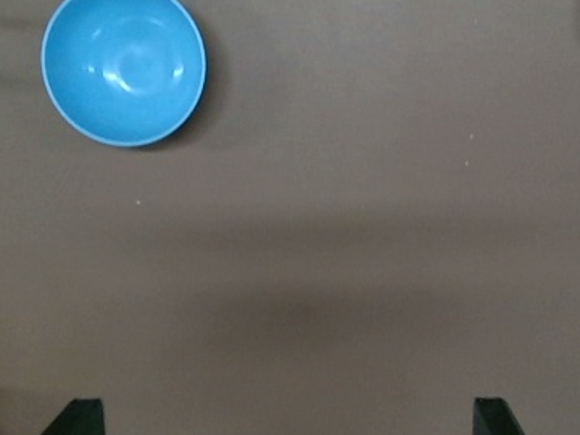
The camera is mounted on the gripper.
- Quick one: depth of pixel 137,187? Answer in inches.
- 23.1 inches
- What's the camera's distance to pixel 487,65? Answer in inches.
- 21.2 inches
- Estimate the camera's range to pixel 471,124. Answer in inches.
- 21.7 inches
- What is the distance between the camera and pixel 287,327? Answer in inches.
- 23.7 inches
